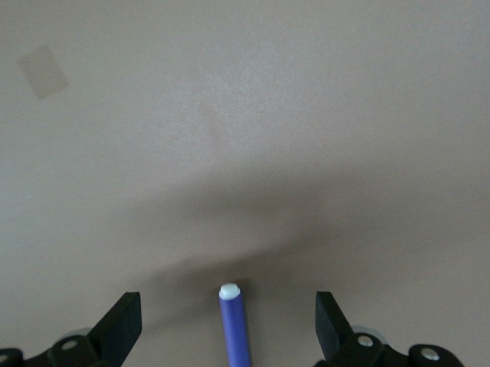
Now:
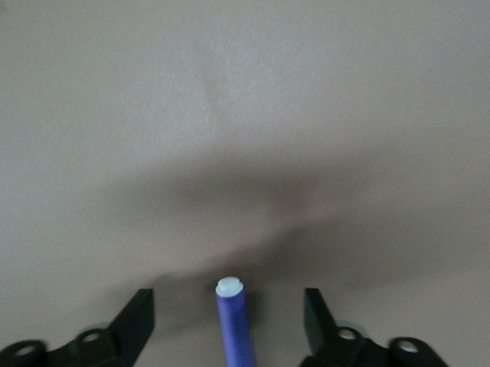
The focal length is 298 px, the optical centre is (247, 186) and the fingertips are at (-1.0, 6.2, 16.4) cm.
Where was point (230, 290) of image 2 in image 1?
[230, 294]
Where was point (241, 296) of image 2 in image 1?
[240, 298]
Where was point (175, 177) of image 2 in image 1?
[181, 198]
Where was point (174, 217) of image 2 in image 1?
[180, 230]
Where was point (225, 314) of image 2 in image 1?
[226, 314]
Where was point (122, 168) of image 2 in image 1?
[137, 191]
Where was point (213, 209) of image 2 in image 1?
[216, 223]
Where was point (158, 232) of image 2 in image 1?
[166, 241]
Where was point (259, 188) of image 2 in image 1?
[256, 205]
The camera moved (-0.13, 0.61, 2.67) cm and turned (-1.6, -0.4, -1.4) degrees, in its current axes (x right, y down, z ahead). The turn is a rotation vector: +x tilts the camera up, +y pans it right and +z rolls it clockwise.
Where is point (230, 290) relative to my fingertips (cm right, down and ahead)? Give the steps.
Match in image 1: (230, 294)
Lens distortion: small
Without the rotation = (230, 294) rotated by (1.6, 0.4, 1.4) degrees = (230, 284)
Shift in y = 284 - 290 = -6 px, too small to triangulate
Estimated depth: about 14.9 cm
Right of the camera = (x - centre x) * depth / focal length = (230 - 247) * 14.9 / 298 = -0.9 cm
Down from the camera = (y - centre y) * depth / focal length = (290 - 186) * 14.9 / 298 = 5.2 cm
From the fingertips = (right, down, depth) - fingertips = (-0.9, 5.2, 14.9) - (-1.0, 6.2, 16.4) = (0.1, -1.0, -1.5) cm
If I closed now, would that point be between the fingertips? maybe
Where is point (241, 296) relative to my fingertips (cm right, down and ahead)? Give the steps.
Match in image 1: (240, 298)
Lens distortion: small
Without the rotation = (240, 298) rotated by (1.6, 0.4, 1.4) degrees = (240, 288)
Shift in y = 288 - 296 = -8 px, too small to triangulate
Estimated depth: about 15.1 cm
Right of the camera = (x - centre x) * depth / focal length = (241 - 247) * 15.1 / 298 = -0.3 cm
Down from the camera = (y - centre y) * depth / focal length = (296 - 186) * 15.1 / 298 = 5.6 cm
From the fingertips = (right, down, depth) - fingertips = (-0.3, 5.6, 15.1) - (-1.0, 6.2, 16.4) = (0.7, -0.6, -1.3) cm
If I closed now, would that point be between the fingertips? yes
